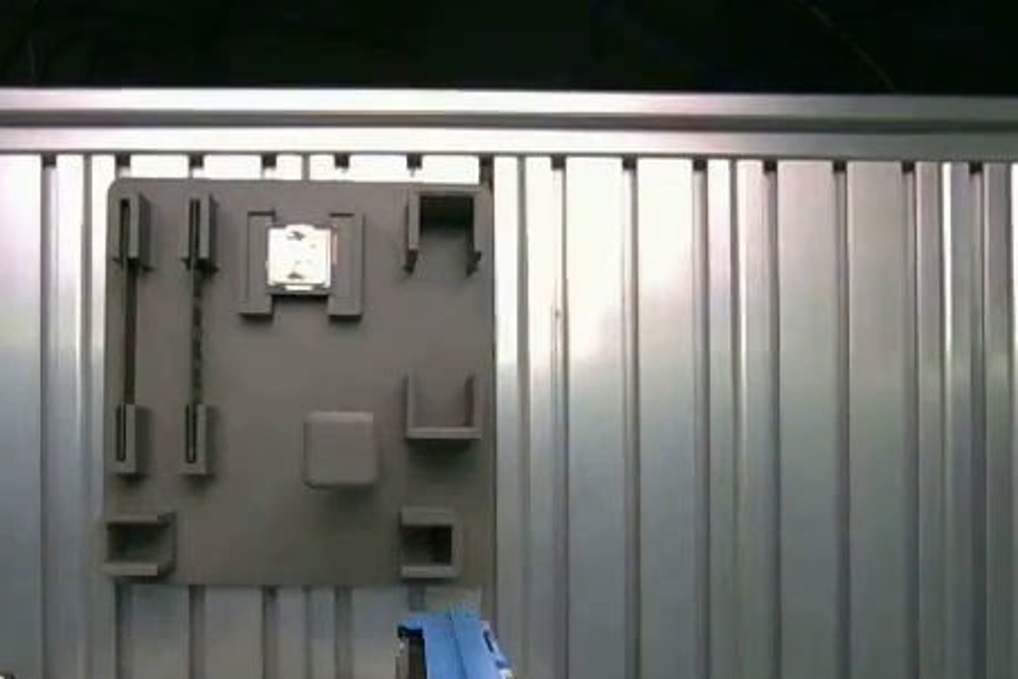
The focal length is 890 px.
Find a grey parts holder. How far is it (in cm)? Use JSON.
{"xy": [302, 345], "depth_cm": 47.3}
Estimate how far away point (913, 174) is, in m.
0.497
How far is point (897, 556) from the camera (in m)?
0.493
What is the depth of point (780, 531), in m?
0.491
